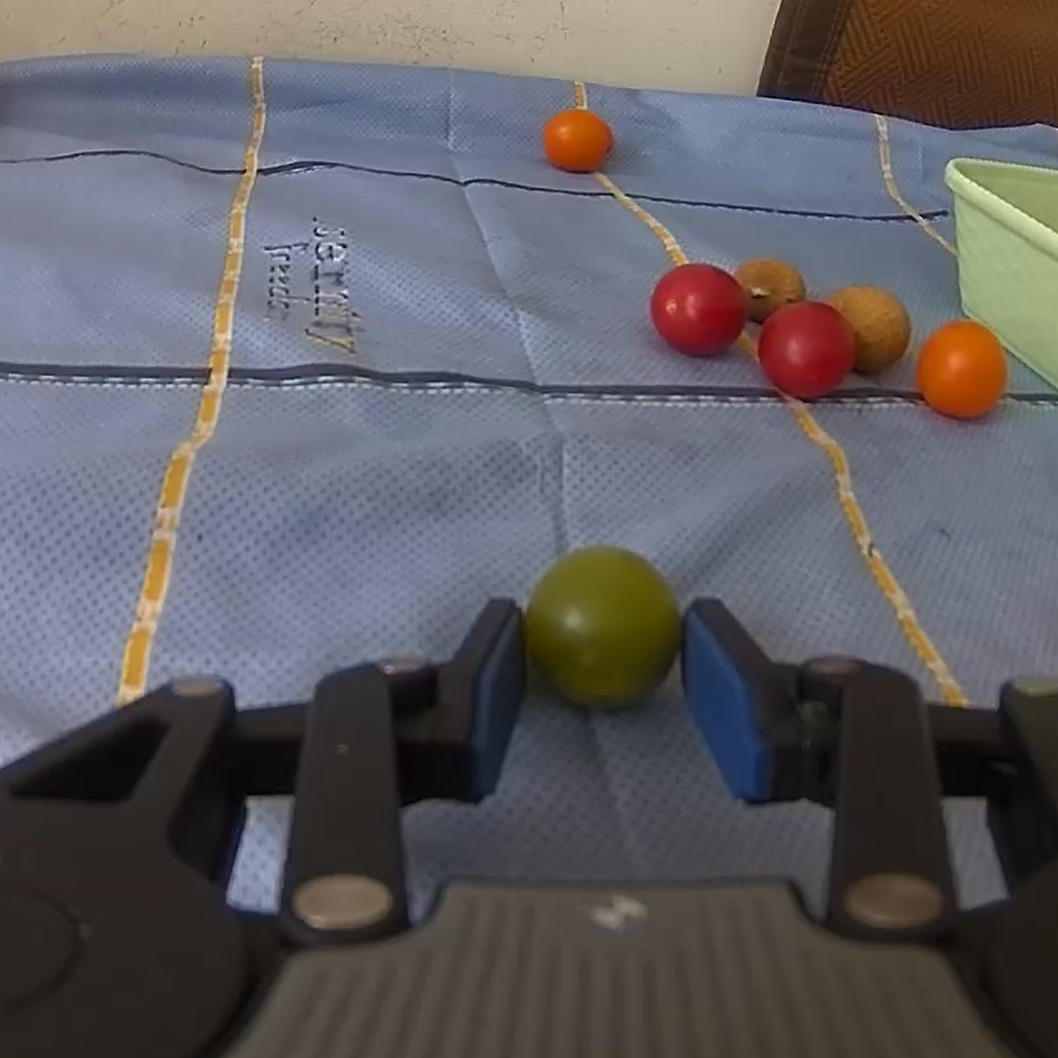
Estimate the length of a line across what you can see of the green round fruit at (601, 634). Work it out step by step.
Physical size ≈ 2.7 cm
Edge pixels: (601, 546), (601, 706)
Size in the image = 706 − 546 = 160 px
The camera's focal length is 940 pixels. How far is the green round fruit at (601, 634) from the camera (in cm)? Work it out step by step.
Distance = focal length × physical size / size in the image = 940 × 2.7 / 160 = 15.9 cm
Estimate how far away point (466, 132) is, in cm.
42.4
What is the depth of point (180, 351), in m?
0.228
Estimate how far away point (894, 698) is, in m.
0.094
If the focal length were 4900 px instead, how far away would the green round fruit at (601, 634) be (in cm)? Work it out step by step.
Distance = focal length × physical size / size in the image = 4900 × 2.7 / 160 = 82.7 cm
